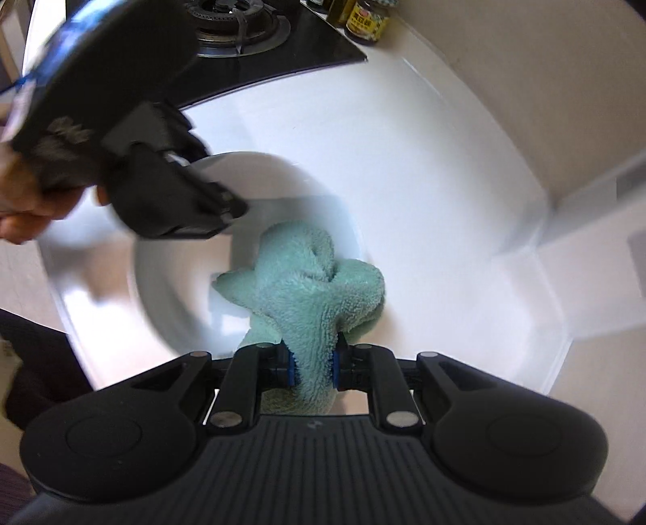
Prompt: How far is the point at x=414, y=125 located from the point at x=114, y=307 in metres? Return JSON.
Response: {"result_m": 0.424}

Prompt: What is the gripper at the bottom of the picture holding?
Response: A light green cloth

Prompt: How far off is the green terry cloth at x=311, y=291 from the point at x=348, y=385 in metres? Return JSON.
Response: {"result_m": 0.037}

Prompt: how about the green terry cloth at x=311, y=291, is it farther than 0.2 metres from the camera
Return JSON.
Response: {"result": false}

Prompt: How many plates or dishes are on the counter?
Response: There is one round white dish on the counter.

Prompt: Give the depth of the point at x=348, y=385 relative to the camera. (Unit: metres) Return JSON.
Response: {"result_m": 0.095}

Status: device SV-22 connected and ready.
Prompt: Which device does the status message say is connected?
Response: SV-22

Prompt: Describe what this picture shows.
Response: A black gripper holds a fuzzy light green cloth over a round white dish on a white counter, with a second black device held by a hand at the left and part of a gas stove at the top.

